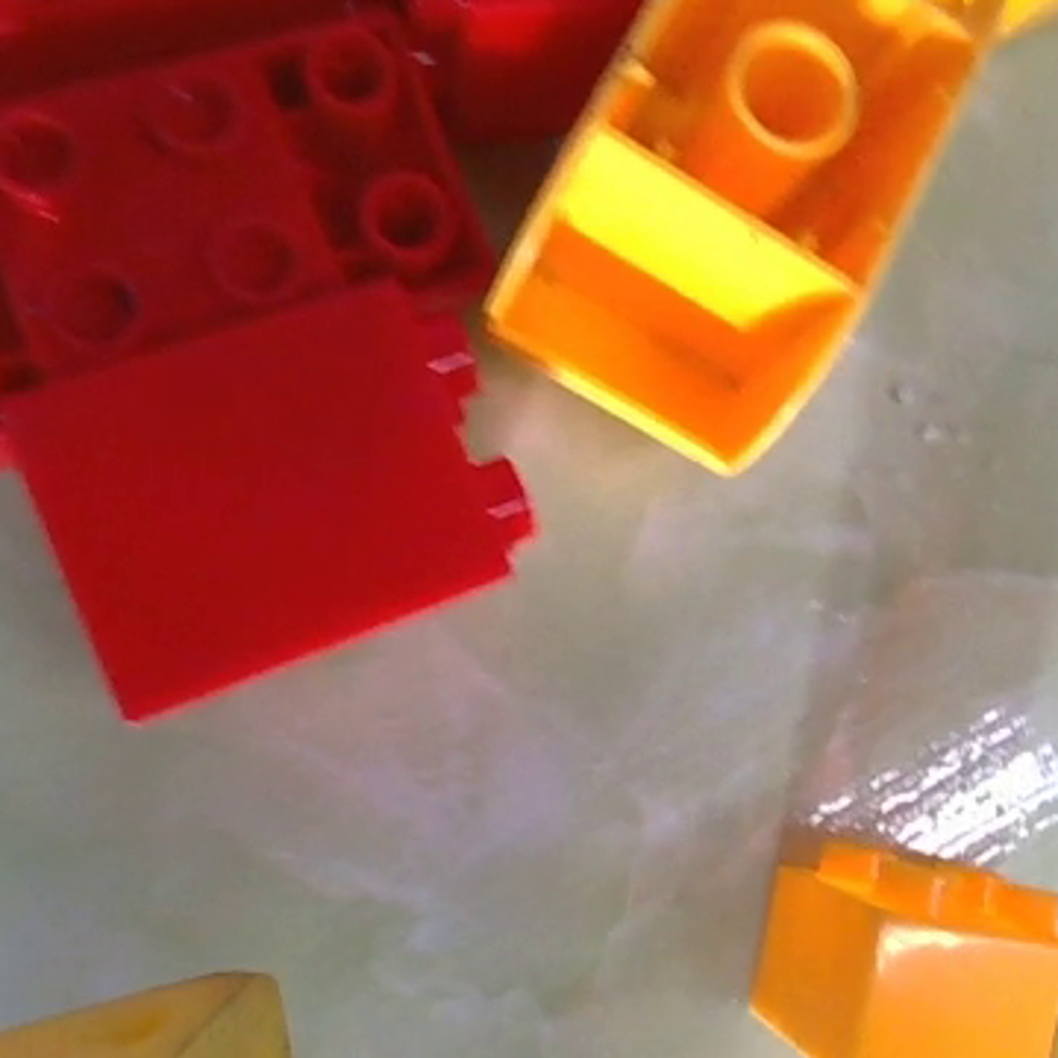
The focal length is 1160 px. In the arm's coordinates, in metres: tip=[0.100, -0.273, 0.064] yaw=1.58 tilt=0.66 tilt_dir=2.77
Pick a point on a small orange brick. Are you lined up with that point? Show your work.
Small orange brick: pixel (927, 971)
Where the gripper would land if it went straight down: (556, 878)
Offset right in the picture ≈ 0.034 m
Offset up in the picture ≈ -0.006 m
Picture right, in the arm's axes = (cos(yaw), sin(yaw)) = (cos(1.58), sin(1.58)) = (-0.009, 1.000)
Picture up, in the arm's axes = (-sin(yaw), cos(yaw)) = (-1.000, -0.009)
Move = offset right × picture right + offset up × picture up = 0.034 × (-0.009, 1.000) + (-0.006) × (-1.000, -0.009) = (0.006, 0.034) m
Goal = tip + move = (0.100, -0.273) + (0.006, 0.034) = (0.106, -0.239) m
Distance to move = √(0.006² + 0.034²) = 0.035 m
Lined up (within 0.02 m)? 0.035 ≥ 0.02, so no
